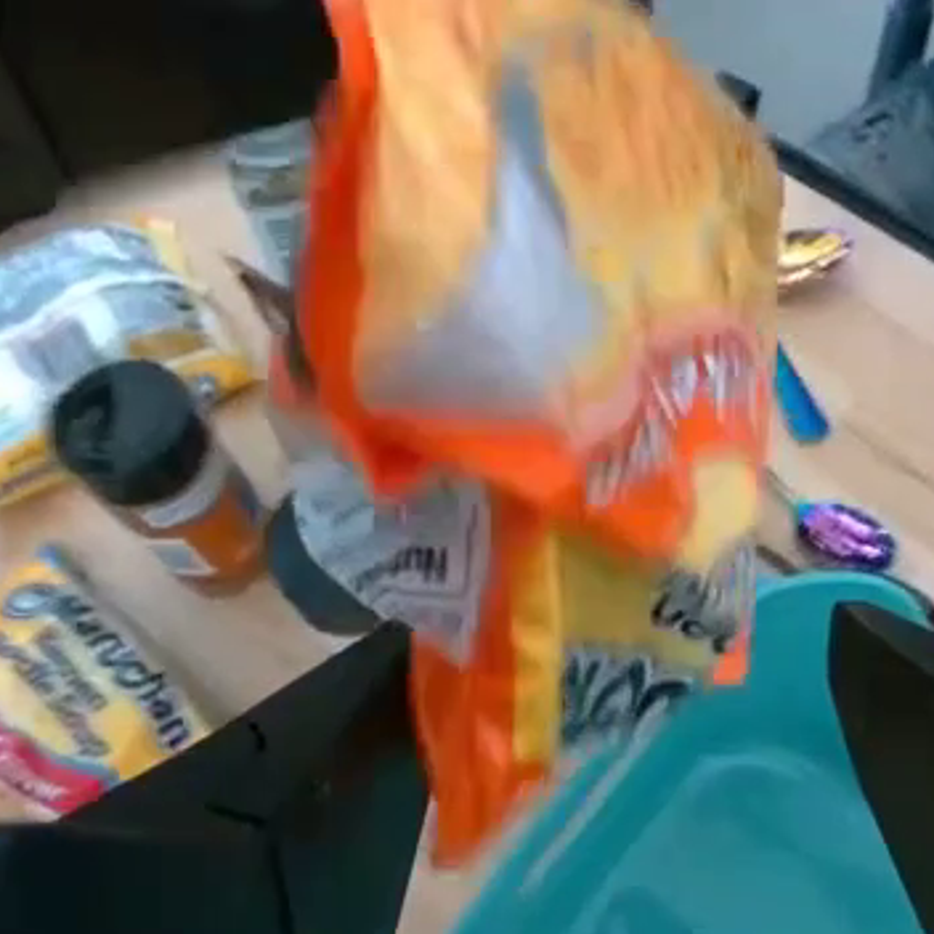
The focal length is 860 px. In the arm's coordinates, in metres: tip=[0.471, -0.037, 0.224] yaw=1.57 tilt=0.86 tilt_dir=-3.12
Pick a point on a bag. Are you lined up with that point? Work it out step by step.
Bag: pixel (534, 317)
Spot straight below the gripper: (630, 631)
Offset right in the image ≈ -0.010 m
Offset up in the image ≈ 0.009 m
Image right, in the arm's axes = (cos(yaw), sin(yaw)) = (cos(1.57), sin(1.57)) = (0.001, 1.000)
Image up, in the arm's axes = (-sin(yaw), cos(yaw)) = (-1.000, 0.001)
Move = offset right × image right + offset up × image up = -0.010 × (0.001, 1.000) + 0.009 × (-1.000, 0.001) = (-0.009, -0.010) m
Goal = tip + move = (0.471, -0.037) + (-0.009, -0.010) = (0.462, -0.047) m
Distance to move = √((-0.009)² + (-0.010)²) = 0.013 m
Lined up (within 0.02 m)? 0.013 < 0.02, so yes
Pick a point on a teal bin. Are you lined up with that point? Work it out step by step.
Teal bin: pixel (699, 845)
Spot straight below the gripper: (630, 631)
Offset right in the image ≈ 0.033 m
Offset up in the image ≈ 0.000 m
Image right, in the arm's axes = (cos(yaw), sin(yaw)) = (cos(1.57), sin(1.57)) = (0.001, 1.000)
Image up, in the arm's axes = (-sin(yaw), cos(yaw)) = (-1.000, 0.001)
Move = offset right × image right + offset up × image up = 0.033 × (0.001, 1.000) + 0.000 × (-1.000, 0.001) = (0.000, 0.033) m
Goal = tip + move = (0.471, -0.037) + (0.000, 0.033) = (0.471, -0.004) m
Distance to move = √(0.000² + 0.033²) = 0.033 m
Lined up (within 0.02 m)? 0.033 ≥ 0.02, so no
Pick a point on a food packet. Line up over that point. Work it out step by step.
Food packet: pixel (86, 301)
Spot straight below the gripper: (630, 631)
Offset right in the image ≈ -0.213 m
Offset up in the image ≈ 0.208 m
Image right, in the arm's axes = (cos(yaw), sin(yaw)) = (cos(1.57), sin(1.57)) = (0.001, 1.000)
Image up, in the arm's axes = (-sin(yaw), cos(yaw)) = (-1.000, 0.001)
Move = offset right × image right + offset up × image up = -0.213 × (0.001, 1.000) + 0.208 × (-1.000, 0.001) = (-0.208, -0.213) m
Goal = tip + move = (0.471, -0.037) + (-0.208, -0.213) = (0.263, -0.250) m
Distance to move = √((-0.208)² + (-0.213)²) = 0.298 m
Already lined up (within 0.02 m)? 0.298 ≥ 0.02, so no
